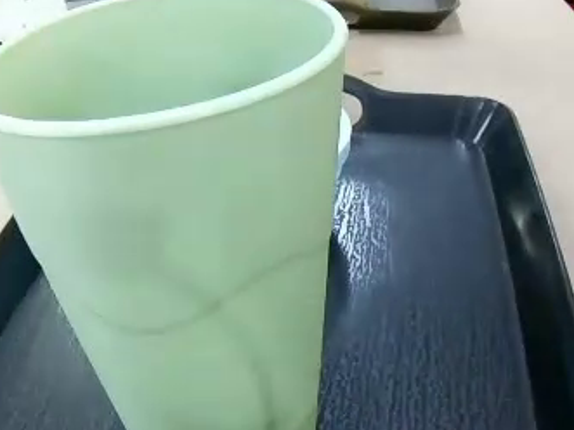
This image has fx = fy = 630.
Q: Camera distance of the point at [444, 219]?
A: around 34.6 centimeters
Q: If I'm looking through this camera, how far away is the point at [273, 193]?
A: around 12.5 centimeters
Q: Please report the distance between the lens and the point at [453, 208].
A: around 35.4 centimeters
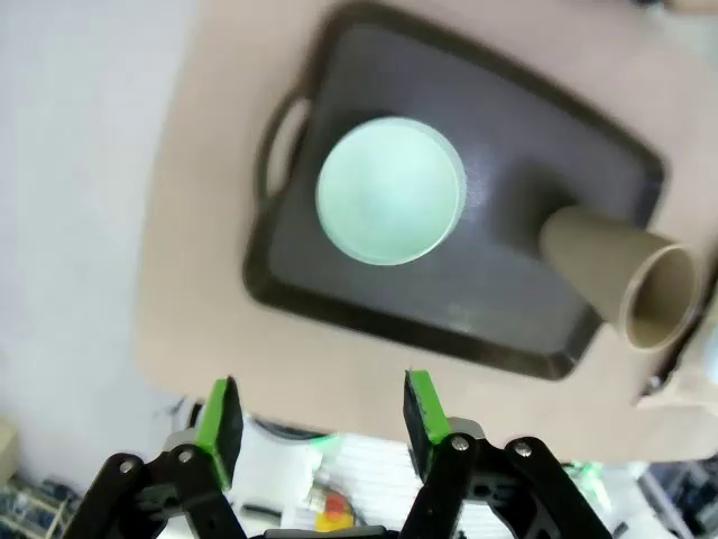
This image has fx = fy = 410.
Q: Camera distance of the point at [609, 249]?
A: around 26.8 centimeters
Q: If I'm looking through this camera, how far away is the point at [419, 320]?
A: around 41.8 centimeters
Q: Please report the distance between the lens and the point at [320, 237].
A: around 38.2 centimeters
